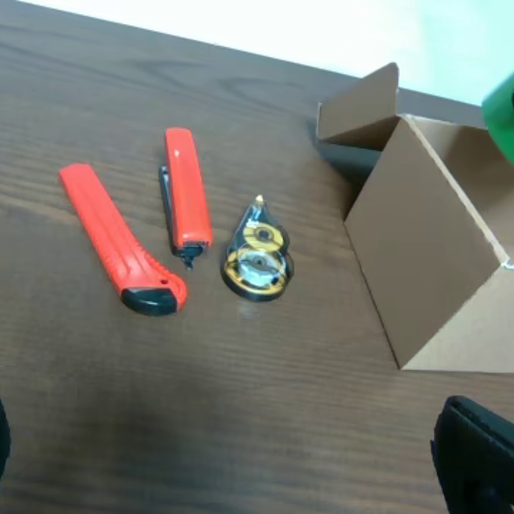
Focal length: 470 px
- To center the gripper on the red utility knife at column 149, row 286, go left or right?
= left
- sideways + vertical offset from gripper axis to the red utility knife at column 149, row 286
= left: 1.5 inches and down: 2.3 inches
